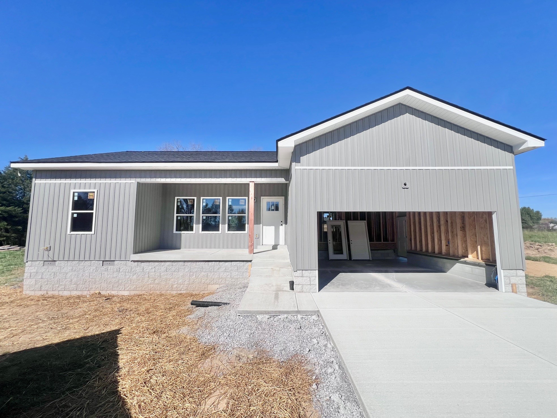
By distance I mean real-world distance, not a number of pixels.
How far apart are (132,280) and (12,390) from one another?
4.46 metres

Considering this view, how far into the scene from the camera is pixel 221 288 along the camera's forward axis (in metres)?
6.61

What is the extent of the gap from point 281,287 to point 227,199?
192 inches

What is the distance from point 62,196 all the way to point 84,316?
431 cm

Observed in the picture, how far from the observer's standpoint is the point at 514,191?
18.6 feet

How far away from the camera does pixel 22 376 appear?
120 inches

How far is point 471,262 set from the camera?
6559 millimetres

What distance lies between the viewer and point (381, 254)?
34.9 feet

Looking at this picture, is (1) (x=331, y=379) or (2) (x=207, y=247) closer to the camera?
(1) (x=331, y=379)

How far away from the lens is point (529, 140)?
17.8 feet

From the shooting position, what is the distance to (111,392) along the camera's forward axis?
2.55 meters

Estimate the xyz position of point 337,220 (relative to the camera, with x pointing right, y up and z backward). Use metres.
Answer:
(2.81, -0.56, -10.82)

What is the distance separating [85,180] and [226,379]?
26.0 feet

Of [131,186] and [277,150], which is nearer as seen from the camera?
[277,150]

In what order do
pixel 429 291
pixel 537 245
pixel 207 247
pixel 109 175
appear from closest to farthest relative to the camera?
pixel 429 291 → pixel 109 175 → pixel 207 247 → pixel 537 245

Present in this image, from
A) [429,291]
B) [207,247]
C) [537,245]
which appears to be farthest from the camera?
[537,245]

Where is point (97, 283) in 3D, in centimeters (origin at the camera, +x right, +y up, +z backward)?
(-563, -230, -701)

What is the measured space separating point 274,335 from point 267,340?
164 mm

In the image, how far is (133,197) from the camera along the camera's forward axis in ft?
24.3

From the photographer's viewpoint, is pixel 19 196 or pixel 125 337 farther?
pixel 19 196

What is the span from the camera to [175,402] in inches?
91.2

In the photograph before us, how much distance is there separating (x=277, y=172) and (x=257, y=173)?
669mm

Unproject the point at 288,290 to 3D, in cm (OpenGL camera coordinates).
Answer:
(22, -190, -528)
